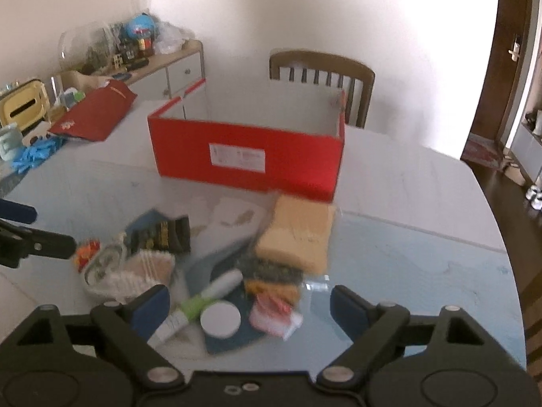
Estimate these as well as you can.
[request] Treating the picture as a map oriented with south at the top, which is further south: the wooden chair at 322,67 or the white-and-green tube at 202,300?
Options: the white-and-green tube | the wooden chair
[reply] the wooden chair
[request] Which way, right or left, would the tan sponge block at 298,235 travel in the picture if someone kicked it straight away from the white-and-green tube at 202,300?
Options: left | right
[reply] right
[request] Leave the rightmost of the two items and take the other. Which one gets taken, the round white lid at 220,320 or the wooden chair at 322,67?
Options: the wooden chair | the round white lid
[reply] the round white lid
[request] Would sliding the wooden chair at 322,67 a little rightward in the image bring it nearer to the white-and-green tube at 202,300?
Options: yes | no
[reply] no
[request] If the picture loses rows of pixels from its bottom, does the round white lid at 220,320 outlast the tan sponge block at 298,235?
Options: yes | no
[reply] no
